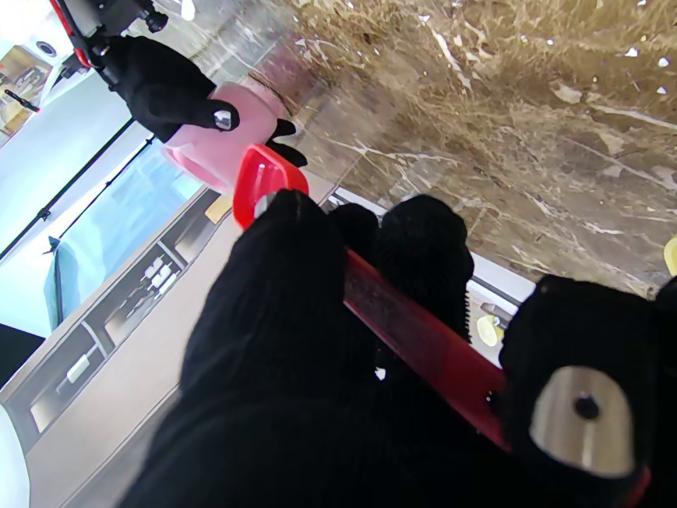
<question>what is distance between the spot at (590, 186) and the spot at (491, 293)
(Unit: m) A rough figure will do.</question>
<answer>0.36</answer>
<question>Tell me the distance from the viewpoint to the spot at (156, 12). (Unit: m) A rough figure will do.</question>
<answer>0.34</answer>
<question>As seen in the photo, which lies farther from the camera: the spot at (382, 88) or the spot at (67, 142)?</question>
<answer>spot at (67, 142)</answer>
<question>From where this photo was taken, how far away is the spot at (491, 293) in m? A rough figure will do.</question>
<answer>0.59</answer>
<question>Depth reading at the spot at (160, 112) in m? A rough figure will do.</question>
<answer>0.36</answer>
